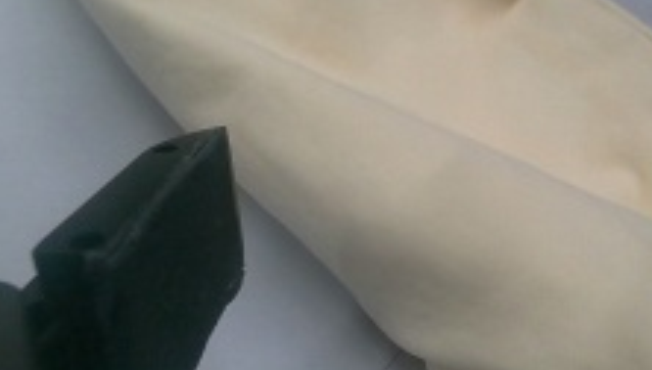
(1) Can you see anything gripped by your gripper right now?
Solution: No, I can't see anything being gripped.
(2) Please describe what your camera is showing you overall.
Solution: A large piece of cream-coloured fabric with soft folds lies on a pale, greyish surface. A dark gripper finger comes in from the lower left, near the edge of the fabric. The picture is somewhat blurry.
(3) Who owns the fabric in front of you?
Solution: I can't tell who owns it from the photo.
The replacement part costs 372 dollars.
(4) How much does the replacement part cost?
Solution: 372 dollars
(5) distance camera pixel (86, 162)
Solution: 7.6 inches.
(6) Estimate depth: pixel (459, 130).
Solution: 7.7 inches.
(7) Tell me the distance between the camera and pixel (39, 198).
Solution: 7.3 inches.
(8) Give me the range from the camera to the garment seen at (494, 174).
Solution: 6.0 inches.
